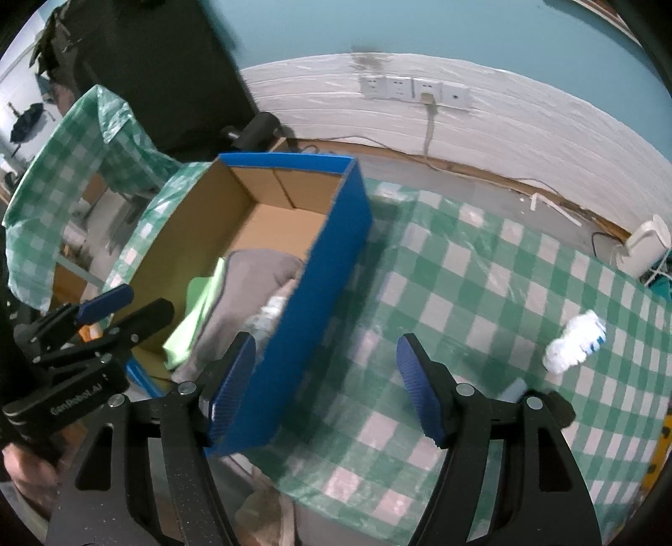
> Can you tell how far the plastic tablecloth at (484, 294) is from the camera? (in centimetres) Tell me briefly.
About 25.7 cm from the camera.
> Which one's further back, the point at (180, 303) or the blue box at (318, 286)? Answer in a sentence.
It's the point at (180, 303).
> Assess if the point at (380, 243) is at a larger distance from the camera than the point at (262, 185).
No.
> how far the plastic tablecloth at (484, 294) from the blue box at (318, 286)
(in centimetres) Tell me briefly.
About 18.9 cm, straight-line.
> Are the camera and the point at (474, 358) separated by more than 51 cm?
No.
